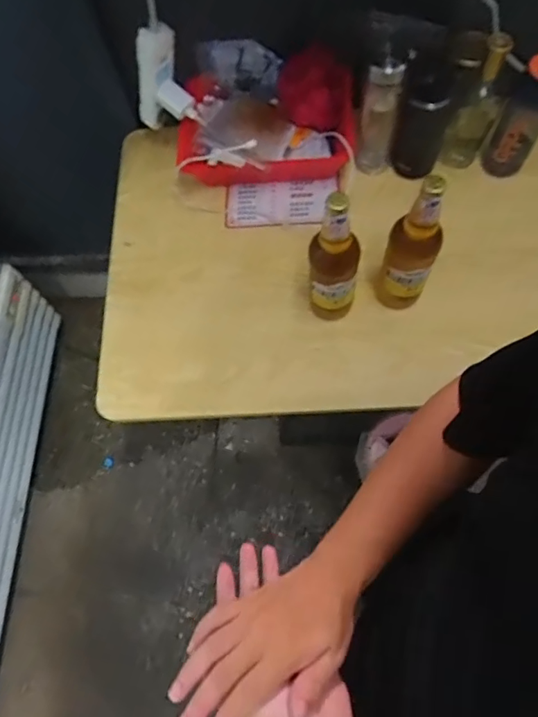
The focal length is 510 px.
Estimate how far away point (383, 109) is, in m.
0.786
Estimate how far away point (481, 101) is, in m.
0.780
